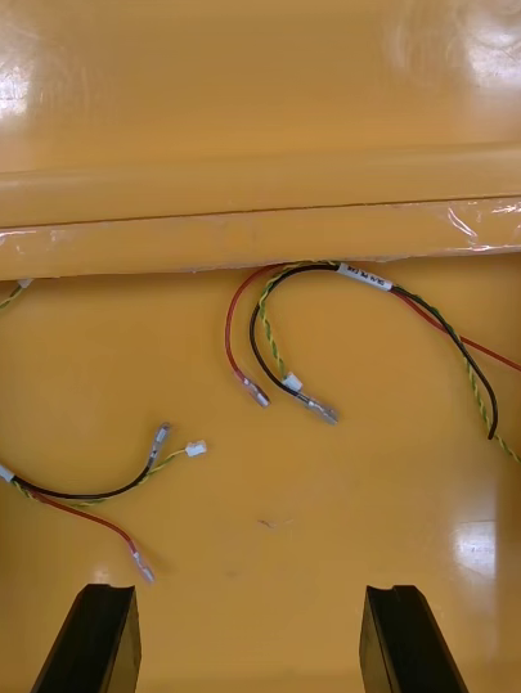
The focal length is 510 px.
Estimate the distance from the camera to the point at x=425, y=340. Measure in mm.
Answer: Around 228 mm.
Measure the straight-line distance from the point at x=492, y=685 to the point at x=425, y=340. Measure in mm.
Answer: Around 208 mm.
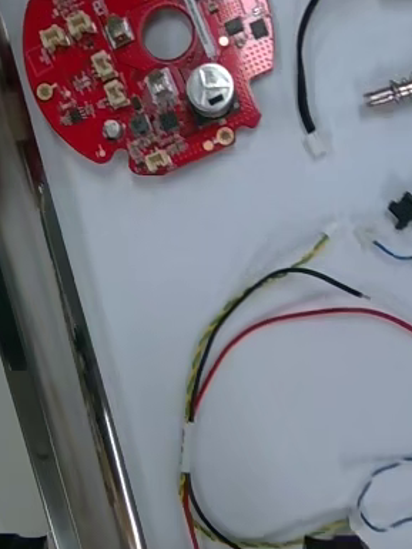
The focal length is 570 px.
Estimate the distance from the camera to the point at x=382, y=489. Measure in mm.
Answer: Around 228 mm.
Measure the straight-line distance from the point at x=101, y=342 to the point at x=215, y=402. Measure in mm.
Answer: Around 54 mm.
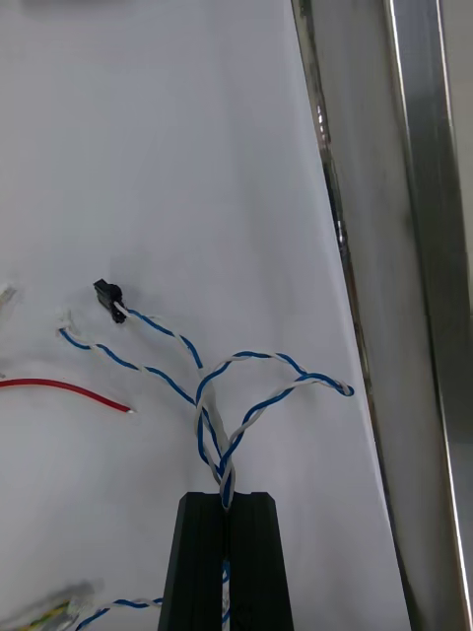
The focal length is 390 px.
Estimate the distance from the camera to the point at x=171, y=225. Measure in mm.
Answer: Around 119 mm.
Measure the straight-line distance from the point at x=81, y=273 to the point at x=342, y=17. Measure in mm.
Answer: Around 100 mm.
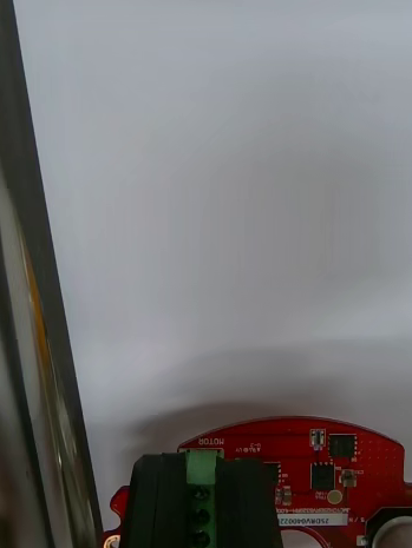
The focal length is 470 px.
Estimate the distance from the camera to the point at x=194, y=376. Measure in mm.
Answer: Around 119 mm.
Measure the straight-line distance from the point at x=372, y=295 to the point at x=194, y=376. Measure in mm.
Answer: Around 50 mm.
